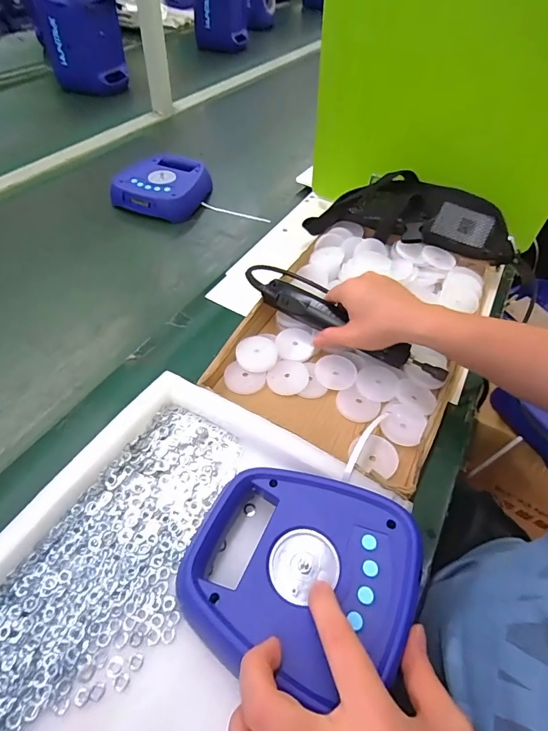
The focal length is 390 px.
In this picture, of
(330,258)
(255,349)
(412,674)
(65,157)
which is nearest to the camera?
(412,674)

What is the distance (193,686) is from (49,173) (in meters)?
0.923

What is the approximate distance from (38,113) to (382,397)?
125.4cm

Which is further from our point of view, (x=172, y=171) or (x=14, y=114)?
(x=14, y=114)

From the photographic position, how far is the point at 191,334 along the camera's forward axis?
0.536 metres

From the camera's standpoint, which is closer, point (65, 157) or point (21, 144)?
point (65, 157)

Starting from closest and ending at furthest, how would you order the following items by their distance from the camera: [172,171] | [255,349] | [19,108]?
[255,349] < [172,171] < [19,108]

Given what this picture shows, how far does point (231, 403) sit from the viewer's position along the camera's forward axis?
0.411 meters

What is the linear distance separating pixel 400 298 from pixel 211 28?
143.2 cm

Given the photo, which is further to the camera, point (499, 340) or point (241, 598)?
point (499, 340)

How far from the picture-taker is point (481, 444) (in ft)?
1.970

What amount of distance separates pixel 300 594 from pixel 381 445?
189 mm

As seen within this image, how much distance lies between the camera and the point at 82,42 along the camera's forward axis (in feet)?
3.265

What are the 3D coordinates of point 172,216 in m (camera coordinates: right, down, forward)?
(-0.184, -0.270, 0.714)

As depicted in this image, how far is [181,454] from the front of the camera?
39.4 cm

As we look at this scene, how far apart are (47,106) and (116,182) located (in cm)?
64.0

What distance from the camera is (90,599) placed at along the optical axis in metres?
0.311

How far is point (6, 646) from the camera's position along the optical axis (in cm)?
29.0

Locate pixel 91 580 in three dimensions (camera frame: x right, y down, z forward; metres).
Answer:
(-0.149, 0.175, 0.320)

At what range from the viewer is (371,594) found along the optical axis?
278 mm

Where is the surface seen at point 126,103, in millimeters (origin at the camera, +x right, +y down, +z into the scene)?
(-427, -759, 1135)

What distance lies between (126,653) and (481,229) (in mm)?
661

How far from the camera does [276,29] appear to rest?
173.8cm
